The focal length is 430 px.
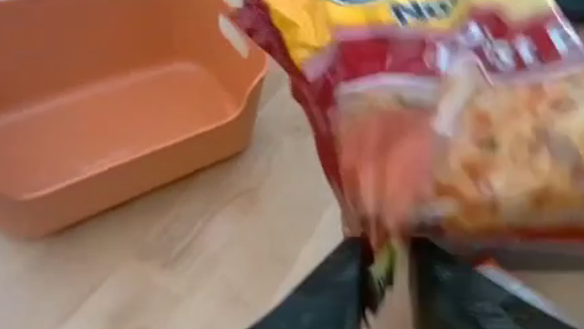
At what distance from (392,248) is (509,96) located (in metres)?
0.05

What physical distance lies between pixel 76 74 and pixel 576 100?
35.2 centimetres

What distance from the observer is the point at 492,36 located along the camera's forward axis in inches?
4.31

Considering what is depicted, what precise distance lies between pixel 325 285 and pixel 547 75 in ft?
0.25

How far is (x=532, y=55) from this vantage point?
105mm

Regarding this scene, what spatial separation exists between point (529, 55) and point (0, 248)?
12.10 inches

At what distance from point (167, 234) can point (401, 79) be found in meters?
0.23

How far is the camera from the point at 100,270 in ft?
0.91

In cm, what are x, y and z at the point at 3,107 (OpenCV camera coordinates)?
(-20.6, -4.0, 34.0)

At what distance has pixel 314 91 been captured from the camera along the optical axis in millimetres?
109

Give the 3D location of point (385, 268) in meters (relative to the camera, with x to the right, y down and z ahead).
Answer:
(0.021, 0.023, 0.093)

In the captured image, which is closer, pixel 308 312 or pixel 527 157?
pixel 308 312

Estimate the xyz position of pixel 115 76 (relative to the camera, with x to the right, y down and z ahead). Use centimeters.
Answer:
(-14.0, -7.0, 37.1)

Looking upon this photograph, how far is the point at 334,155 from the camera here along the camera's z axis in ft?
0.34

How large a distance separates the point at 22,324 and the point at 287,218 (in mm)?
163

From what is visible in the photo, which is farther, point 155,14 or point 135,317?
point 155,14

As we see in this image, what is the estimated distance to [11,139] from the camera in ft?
1.09

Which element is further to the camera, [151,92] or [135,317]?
[151,92]

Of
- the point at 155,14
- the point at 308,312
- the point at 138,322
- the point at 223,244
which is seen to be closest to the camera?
the point at 308,312

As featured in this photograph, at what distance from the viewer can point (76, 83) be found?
360 millimetres

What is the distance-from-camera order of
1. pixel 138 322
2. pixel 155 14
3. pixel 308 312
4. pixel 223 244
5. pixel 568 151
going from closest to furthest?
pixel 308 312 < pixel 568 151 < pixel 138 322 < pixel 223 244 < pixel 155 14

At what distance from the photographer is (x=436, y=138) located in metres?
0.09

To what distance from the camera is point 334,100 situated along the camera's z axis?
0.345 ft
